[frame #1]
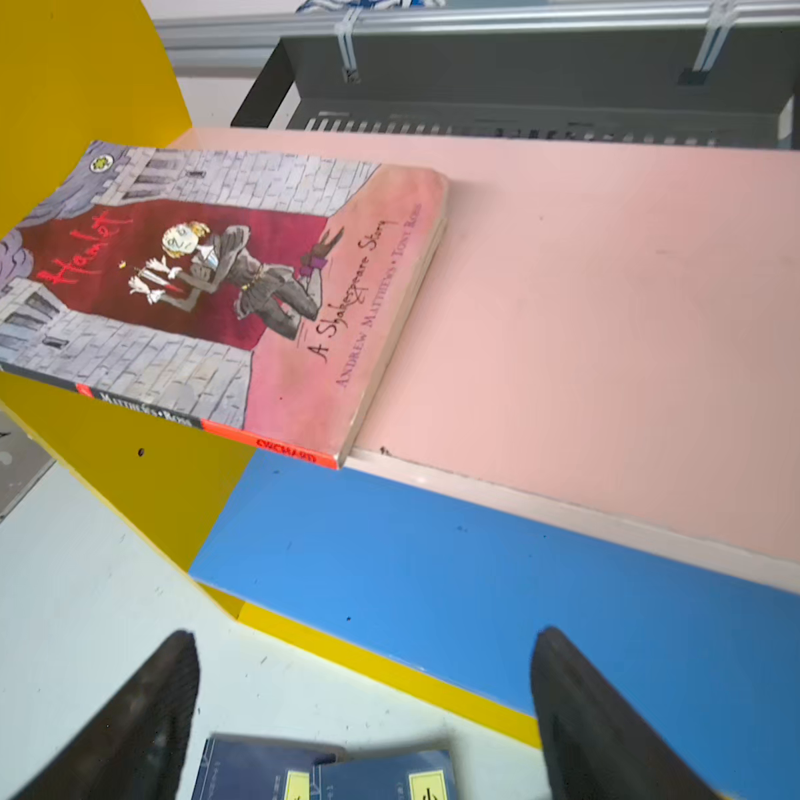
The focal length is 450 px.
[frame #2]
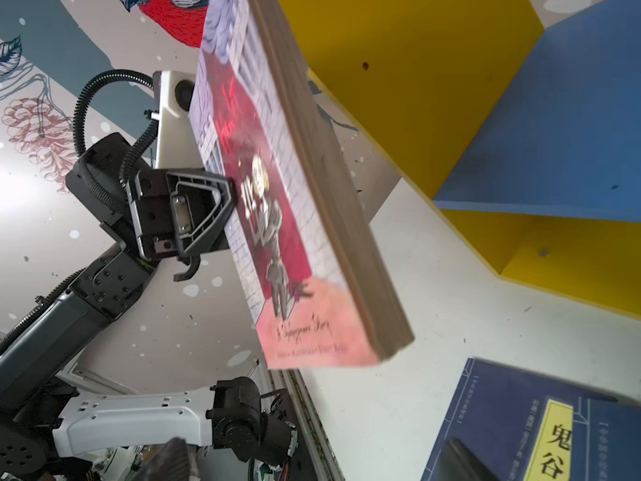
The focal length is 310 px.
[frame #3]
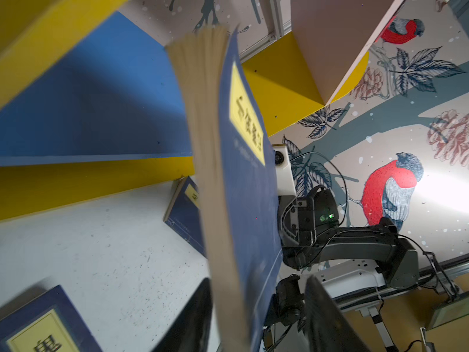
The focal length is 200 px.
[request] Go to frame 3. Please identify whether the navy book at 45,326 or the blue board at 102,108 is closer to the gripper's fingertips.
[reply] the blue board
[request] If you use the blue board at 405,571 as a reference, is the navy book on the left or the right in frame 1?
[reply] left
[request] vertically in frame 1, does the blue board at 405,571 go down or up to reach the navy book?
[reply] down
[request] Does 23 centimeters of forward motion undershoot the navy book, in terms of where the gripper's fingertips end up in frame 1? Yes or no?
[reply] no
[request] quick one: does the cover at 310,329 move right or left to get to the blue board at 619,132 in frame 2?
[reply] right
